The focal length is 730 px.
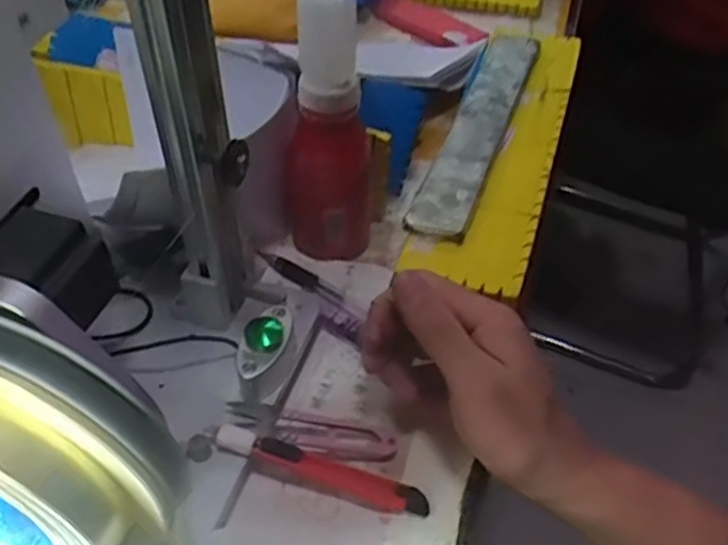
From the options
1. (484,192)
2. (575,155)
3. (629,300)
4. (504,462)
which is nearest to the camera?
(504,462)

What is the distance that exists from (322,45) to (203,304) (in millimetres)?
177

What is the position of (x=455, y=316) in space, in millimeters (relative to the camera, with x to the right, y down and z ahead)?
(49, 24, 392)

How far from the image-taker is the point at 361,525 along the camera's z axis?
0.391 metres

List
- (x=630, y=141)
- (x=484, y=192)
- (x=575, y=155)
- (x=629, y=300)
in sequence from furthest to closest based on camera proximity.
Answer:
1. (x=629, y=300)
2. (x=575, y=155)
3. (x=630, y=141)
4. (x=484, y=192)

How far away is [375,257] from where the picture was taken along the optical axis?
0.551 meters

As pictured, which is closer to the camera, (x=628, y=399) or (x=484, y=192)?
(x=484, y=192)

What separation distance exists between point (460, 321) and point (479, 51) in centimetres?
37.6

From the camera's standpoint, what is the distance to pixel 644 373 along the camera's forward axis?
1.340 m

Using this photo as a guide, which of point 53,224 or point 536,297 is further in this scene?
point 536,297

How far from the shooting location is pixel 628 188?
44.79 inches

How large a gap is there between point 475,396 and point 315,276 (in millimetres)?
185

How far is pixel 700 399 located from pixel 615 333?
0.218 m

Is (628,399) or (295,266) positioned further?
(628,399)

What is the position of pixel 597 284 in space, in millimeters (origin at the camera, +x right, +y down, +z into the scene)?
(422, 23, 1327)

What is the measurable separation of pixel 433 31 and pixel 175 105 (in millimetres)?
454

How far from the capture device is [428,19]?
769mm

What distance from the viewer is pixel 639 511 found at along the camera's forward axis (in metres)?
0.371

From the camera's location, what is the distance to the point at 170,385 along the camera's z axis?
0.433 meters

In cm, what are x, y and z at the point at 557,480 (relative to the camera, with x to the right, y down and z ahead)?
(10.0, 10.7, 36.9)

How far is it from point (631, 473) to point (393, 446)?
0.429ft

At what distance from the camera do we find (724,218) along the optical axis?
3.699 feet

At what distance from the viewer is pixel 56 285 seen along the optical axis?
0.380 meters
